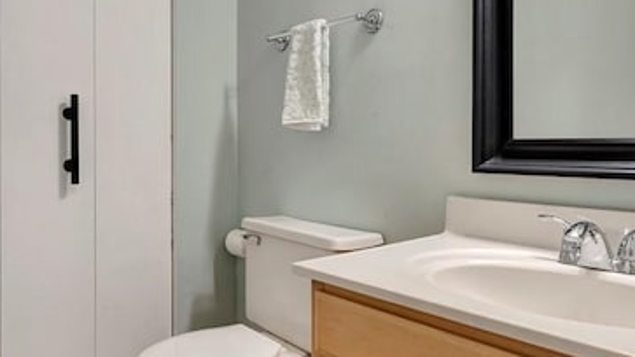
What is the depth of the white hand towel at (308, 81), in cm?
177.1
